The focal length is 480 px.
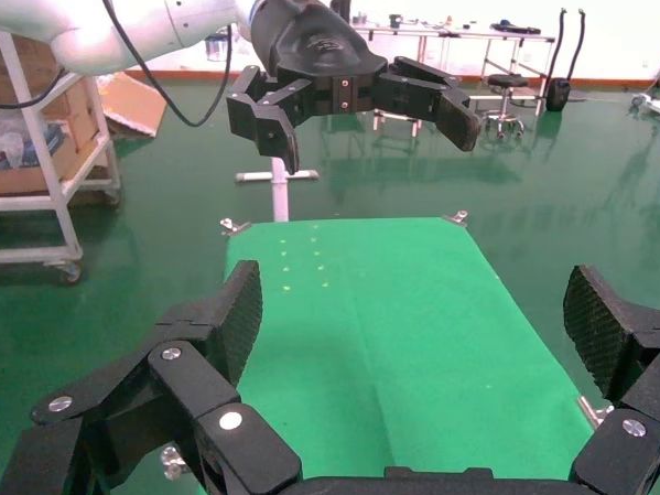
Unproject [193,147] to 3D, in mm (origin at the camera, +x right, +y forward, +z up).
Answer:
(-871, 3235, 649)

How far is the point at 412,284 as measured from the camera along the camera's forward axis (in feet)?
3.345

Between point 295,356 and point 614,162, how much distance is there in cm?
314.4

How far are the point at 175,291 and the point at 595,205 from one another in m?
2.293

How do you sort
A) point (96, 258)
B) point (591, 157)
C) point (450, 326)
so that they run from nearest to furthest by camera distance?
point (450, 326) < point (96, 258) < point (591, 157)

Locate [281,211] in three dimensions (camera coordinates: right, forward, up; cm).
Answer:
(-18.1, 190.7, 14.1)

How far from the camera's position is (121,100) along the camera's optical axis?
10.786 feet

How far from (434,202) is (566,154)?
126.5 centimetres

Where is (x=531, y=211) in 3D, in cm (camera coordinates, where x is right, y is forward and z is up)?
(115.1, 262.6, 20.8)

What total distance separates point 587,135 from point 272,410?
146.30 inches

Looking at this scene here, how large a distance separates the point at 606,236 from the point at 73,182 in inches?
97.28

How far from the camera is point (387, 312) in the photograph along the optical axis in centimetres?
94.7

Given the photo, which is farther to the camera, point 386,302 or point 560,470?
point 386,302

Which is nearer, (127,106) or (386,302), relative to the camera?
(386,302)

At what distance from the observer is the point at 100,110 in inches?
93.14

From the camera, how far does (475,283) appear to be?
102.0cm

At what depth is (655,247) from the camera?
226.6 centimetres

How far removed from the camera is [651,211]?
101.17 inches

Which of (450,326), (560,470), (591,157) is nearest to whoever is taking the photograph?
(560,470)

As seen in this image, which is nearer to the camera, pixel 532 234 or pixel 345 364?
pixel 345 364

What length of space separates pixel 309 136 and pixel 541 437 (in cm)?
327.8

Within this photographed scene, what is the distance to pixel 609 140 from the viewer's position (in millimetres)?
3452

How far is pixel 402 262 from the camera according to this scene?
1089 mm
